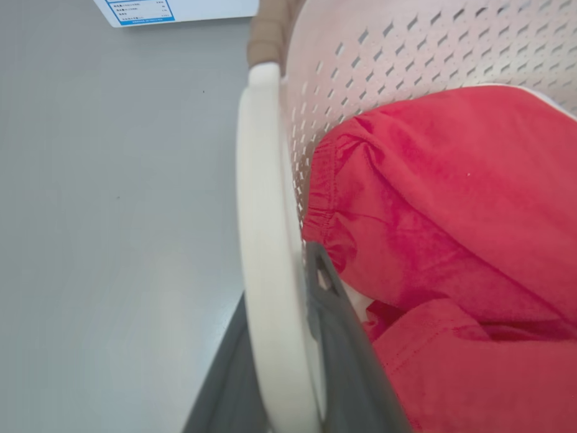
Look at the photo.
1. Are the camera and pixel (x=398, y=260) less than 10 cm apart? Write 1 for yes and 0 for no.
0
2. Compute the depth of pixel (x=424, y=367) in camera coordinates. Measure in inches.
5.4
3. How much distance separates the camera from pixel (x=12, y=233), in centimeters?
20.9
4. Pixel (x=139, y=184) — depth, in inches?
8.3
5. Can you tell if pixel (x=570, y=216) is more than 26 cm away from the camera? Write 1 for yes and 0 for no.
0
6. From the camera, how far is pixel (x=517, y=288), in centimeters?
14.5
